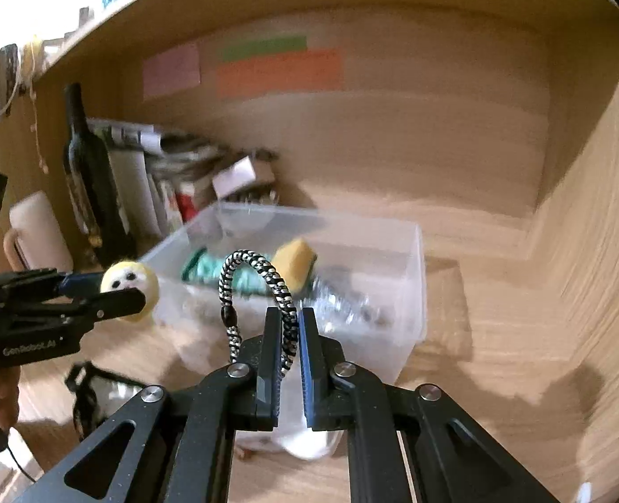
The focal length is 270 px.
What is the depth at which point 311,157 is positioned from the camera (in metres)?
0.402

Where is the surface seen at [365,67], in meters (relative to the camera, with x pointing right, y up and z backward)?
(0.082, 0.248, -0.306)

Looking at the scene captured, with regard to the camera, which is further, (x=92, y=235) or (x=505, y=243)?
(x=505, y=243)

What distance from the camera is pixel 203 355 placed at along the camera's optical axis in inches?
9.07

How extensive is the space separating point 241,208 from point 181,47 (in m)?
0.327

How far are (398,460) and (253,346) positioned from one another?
0.066 m

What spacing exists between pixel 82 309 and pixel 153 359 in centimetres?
13.3

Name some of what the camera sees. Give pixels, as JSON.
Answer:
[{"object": "bin", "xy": [409, 276]}]

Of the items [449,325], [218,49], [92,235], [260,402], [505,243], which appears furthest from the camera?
[505,243]

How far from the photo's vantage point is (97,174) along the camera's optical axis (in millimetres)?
278

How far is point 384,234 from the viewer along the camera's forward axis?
0.967ft

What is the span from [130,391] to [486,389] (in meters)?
0.308

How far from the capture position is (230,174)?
1.221 feet

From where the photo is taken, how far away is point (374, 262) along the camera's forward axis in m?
0.320

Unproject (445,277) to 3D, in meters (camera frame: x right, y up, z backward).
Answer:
(0.173, -0.033, -0.315)

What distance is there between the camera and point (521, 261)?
1.096 feet

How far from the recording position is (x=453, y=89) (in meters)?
0.285

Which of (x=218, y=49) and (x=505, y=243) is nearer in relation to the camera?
(x=218, y=49)
